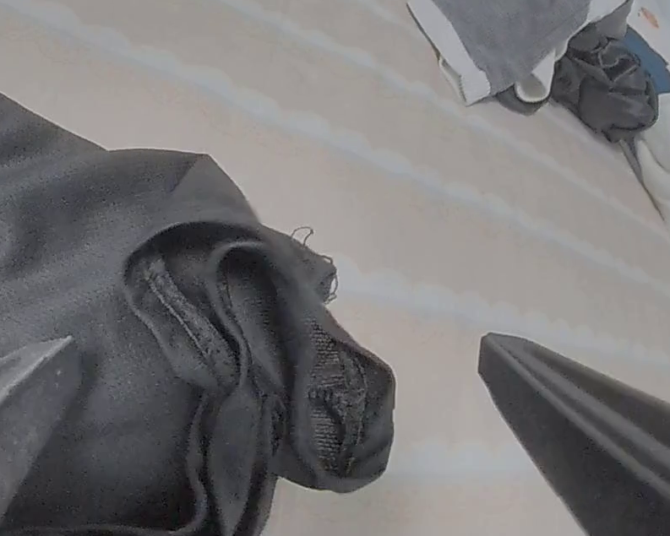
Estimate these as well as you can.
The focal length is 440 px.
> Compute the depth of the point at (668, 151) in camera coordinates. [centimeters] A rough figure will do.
44 cm
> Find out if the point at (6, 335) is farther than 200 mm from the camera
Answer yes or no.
no
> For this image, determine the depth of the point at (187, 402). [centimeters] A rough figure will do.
13 cm
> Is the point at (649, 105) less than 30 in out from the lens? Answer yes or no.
yes
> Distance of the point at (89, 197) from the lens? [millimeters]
126 mm
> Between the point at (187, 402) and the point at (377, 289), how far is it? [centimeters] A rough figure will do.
11 cm
